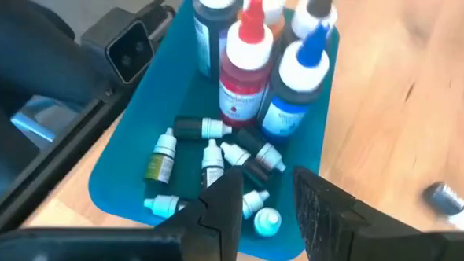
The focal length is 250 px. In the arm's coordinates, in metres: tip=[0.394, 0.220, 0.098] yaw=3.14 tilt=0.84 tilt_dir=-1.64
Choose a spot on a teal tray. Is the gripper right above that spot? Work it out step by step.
Teal tray: pixel (174, 90)
Going straight down, the gripper lands at: (245, 219)
Offset right in the picture ≈ -0.061 m
Offset up in the picture ≈ 0.103 m
Picture right, in the arm's axes = (cos(yaw), sin(yaw)) = (cos(3.14), sin(3.14)) = (-1.000, 0.002)
Picture up, in the arm's axes = (-sin(yaw), cos(yaw)) = (-0.002, -1.000)
Move = offset right × picture right + offset up × picture up = -0.061 × (-1.000, 0.002) + 0.103 × (-0.002, -1.000) = (0.061, -0.103) m
Target = tip + move = (0.394, 0.220) + (0.061, -0.103) = (0.455, 0.117) m
Length of the move = √(0.061² + (-0.103)²) = 0.120 m
Lined up (within 0.02 m)? 0.120 ≥ 0.02, so no
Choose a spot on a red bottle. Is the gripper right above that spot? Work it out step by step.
Red bottle: pixel (246, 64)
Going straight down, the gripper lands at: (245, 219)
Offset right in the picture ≈ -0.006 m
Offset up in the picture ≈ 0.081 m
Picture right, in the arm's axes = (cos(yaw), sin(yaw)) = (cos(3.14), sin(3.14)) = (-1.000, 0.002)
Picture up, in the arm's axes = (-sin(yaw), cos(yaw)) = (-0.002, -1.000)
Move = offset right × picture right + offset up × picture up = -0.006 × (-1.000, 0.002) + 0.081 × (-0.002, -1.000) = (0.006, -0.081) m
Target = tip + move = (0.394, 0.220) + (0.006, -0.081) = (0.400, 0.139) m
Length of the move = √(0.006² + (-0.081)²) = 0.081 m
Lined up (within 0.02 m)? 0.081 ≥ 0.02, so no
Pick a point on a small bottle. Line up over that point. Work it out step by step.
Small bottle: pixel (159, 170)
Going straight down, the gripper lands at: (245, 219)
Offset right in the picture ≈ -0.067 m
Offset up in the picture ≈ 0.035 m
Picture right, in the arm's axes = (cos(yaw), sin(yaw)) = (cos(3.14), sin(3.14)) = (-1.000, 0.002)
Picture up, in the arm's axes = (-sin(yaw), cos(yaw)) = (-0.002, -1.000)
Move = offset right × picture right + offset up × picture up = -0.067 × (-1.000, 0.002) + 0.035 × (-0.002, -1.000) = (0.067, -0.035) m
Target = tip + move = (0.394, 0.220) + (0.067, -0.035) = (0.461, 0.185) m
Length of the move = √(0.067² + (-0.035)²) = 0.076 m
Lined up before moving (within 0.02 m)? 0.076 ≥ 0.02, so no
